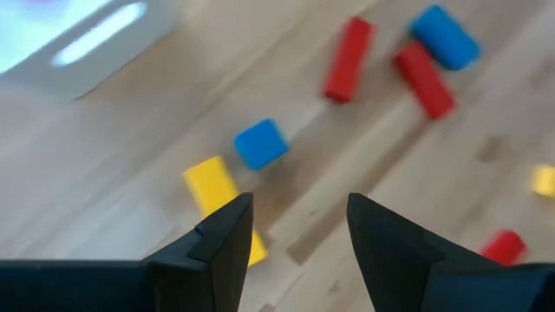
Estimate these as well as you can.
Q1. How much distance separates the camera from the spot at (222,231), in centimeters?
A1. roughly 7.2 cm

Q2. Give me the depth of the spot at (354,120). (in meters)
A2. roughly 0.264 m

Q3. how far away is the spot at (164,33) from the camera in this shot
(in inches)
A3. roughly 9.0 in

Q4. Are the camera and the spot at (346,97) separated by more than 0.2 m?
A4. yes

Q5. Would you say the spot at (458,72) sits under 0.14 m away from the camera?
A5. no

